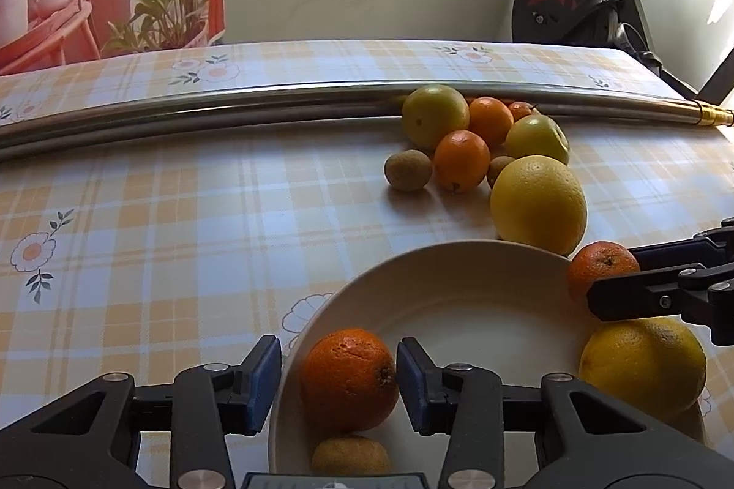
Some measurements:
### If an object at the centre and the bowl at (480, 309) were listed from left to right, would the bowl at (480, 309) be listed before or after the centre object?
after

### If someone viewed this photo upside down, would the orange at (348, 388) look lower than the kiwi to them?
no

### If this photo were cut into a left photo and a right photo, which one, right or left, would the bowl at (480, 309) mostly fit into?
right

